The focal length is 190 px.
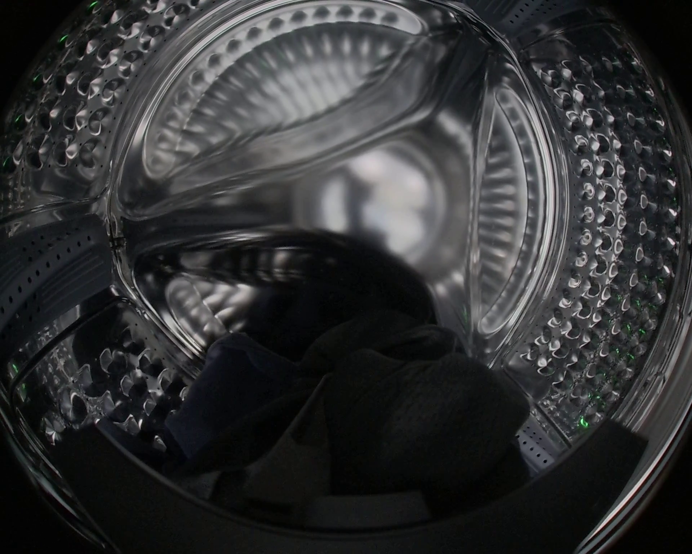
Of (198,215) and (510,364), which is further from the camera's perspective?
(510,364)

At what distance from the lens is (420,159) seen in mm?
102

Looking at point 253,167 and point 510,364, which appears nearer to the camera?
point 253,167

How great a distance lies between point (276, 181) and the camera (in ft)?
0.340

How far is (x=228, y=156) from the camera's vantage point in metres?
0.098

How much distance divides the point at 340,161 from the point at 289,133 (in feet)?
0.120

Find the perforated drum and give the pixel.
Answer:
(612, 181)

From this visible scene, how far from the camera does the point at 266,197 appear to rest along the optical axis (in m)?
0.109

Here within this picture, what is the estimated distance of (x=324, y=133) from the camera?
9.2 centimetres

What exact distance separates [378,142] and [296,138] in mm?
48

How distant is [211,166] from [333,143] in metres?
0.086

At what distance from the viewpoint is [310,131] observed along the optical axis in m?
0.092

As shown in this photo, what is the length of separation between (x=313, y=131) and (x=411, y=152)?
2.40 inches

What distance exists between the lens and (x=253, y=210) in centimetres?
11.3

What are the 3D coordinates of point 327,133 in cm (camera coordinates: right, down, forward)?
(-1.1, -8.3, 9.2)

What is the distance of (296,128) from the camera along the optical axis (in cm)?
9.2

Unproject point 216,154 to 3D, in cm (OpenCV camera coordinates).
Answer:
(-8.9, -8.4, 9.8)
